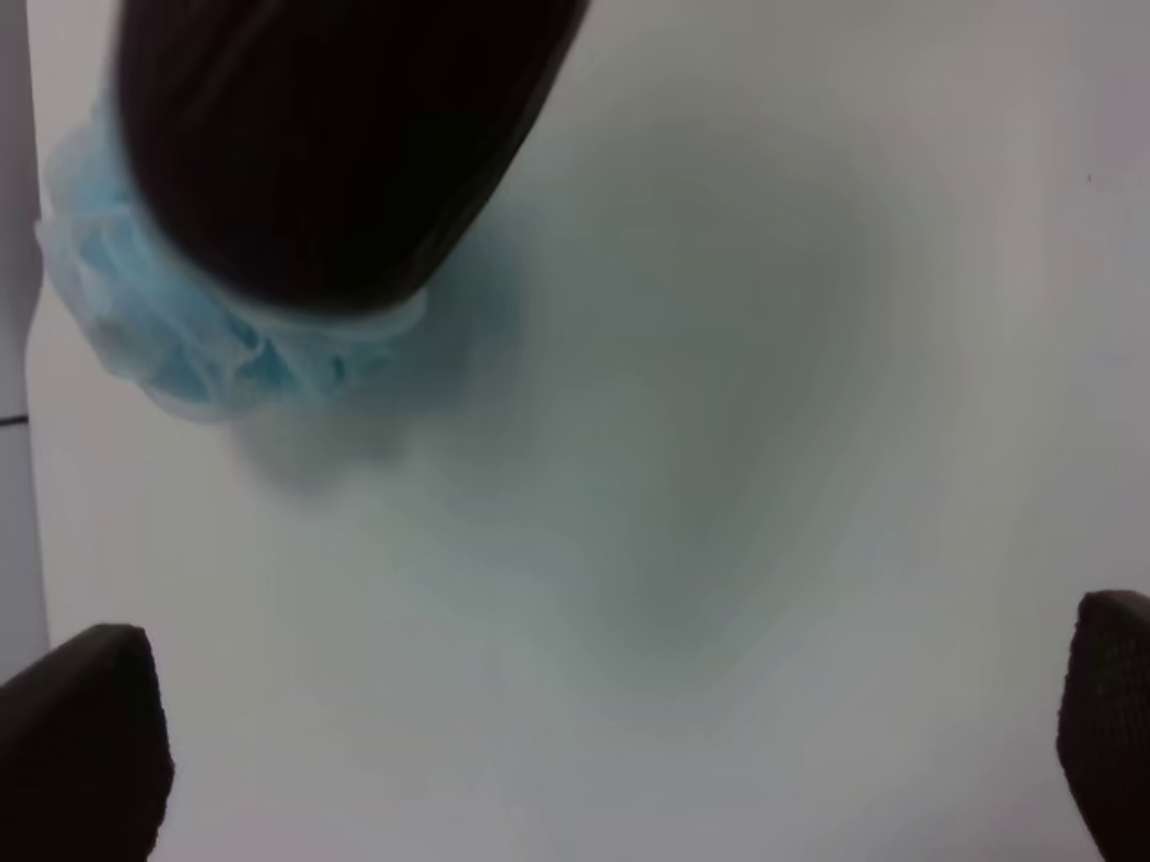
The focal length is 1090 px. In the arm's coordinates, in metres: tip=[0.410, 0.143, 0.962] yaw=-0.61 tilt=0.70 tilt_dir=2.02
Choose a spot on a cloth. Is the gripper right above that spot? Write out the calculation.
Cloth: pixel (212, 358)
Where the gripper would land: (1076, 459)
Error right in the picture ~ -0.234 m
Error up in the picture ~ 0.034 m
Picture right, in the arm's axes = (cos(yaw), sin(yaw)) = (cos(-0.61), sin(-0.61)) = (0.820, -0.573)
Picture up, in the arm's axes = (-sin(yaw), cos(yaw)) = (0.573, 0.820)
Move = error right * picture right + error up * picture up = -0.234 * (0.820, -0.573) + 0.034 * (0.573, 0.820) = (-0.172, 0.162) m
Goal = tip + move = (0.410, 0.143) + (-0.172, 0.162) = (0.238, 0.305) m
Length of the move = sqrt((-0.172)**2 + 0.162**2) = 0.236 m
Lined up (within 0.02 m)? 0.236 >= 0.02, so no
